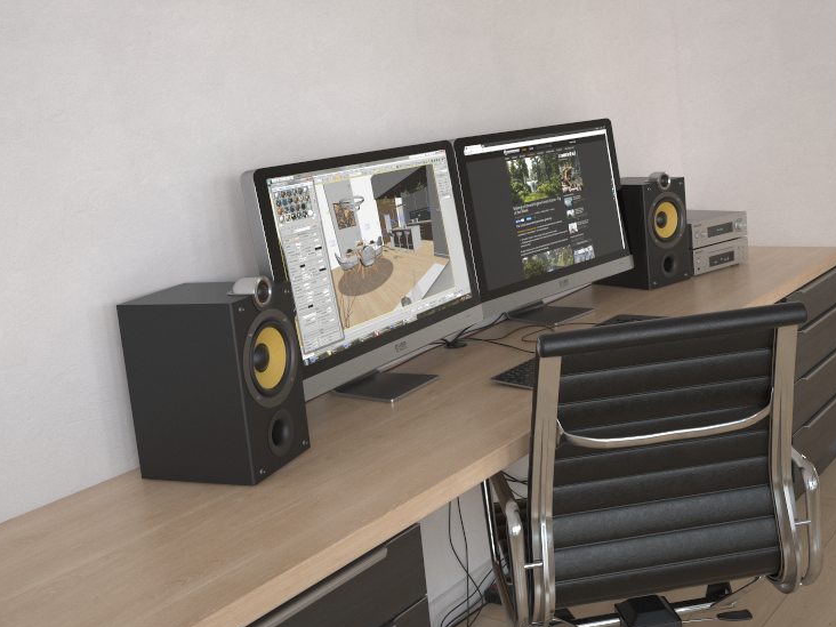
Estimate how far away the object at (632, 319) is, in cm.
265.7
